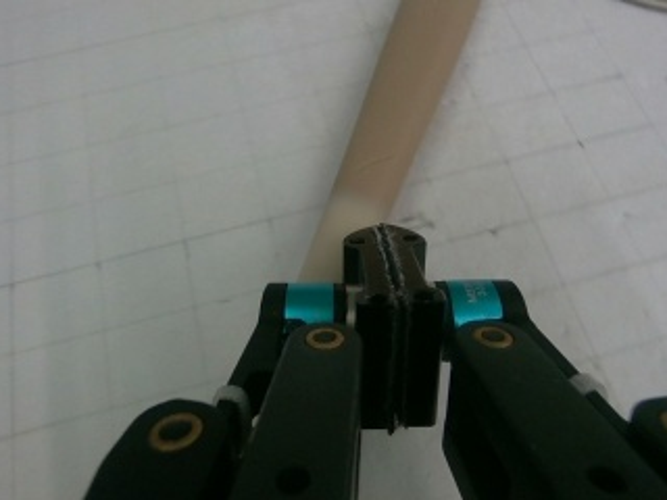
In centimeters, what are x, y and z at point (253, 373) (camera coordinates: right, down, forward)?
(-1.2, 1.8, 6.6)

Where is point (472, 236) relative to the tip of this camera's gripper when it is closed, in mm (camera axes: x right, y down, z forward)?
(29, -10, 11)

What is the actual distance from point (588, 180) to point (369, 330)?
0.310 ft

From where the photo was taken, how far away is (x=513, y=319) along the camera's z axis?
0.237ft

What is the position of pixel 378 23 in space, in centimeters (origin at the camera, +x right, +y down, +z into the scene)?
(1.5, -7.6, 15.1)

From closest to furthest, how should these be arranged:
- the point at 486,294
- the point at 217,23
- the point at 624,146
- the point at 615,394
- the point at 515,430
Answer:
the point at 515,430 < the point at 486,294 < the point at 615,394 < the point at 624,146 < the point at 217,23

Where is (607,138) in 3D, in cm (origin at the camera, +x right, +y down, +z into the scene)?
(8.1, -3.3, 13.4)

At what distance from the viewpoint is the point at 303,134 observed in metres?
0.136

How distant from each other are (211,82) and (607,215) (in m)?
0.124

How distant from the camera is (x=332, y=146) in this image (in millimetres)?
135

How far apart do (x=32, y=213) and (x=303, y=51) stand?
0.096 metres

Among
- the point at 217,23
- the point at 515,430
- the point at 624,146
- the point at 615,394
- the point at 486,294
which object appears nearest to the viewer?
the point at 515,430

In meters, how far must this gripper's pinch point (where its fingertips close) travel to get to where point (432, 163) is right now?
0.042

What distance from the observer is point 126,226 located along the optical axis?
0.419 feet

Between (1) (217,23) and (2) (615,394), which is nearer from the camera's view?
(2) (615,394)

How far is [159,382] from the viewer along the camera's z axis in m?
0.112

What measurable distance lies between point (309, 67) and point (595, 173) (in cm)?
9.2

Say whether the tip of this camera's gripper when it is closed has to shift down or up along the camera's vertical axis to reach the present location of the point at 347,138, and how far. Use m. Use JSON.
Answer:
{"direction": "up", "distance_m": 0.040}

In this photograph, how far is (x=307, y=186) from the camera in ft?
0.427

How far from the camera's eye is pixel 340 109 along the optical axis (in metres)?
0.139

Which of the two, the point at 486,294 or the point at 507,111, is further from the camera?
the point at 507,111

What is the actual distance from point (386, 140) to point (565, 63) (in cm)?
7.2

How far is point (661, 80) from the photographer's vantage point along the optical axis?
141mm

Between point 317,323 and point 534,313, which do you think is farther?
point 534,313

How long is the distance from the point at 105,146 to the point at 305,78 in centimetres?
6.5

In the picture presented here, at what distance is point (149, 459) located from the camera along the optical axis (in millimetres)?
47

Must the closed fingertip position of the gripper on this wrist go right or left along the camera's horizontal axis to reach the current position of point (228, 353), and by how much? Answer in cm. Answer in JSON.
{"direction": "left", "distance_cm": 3.5}
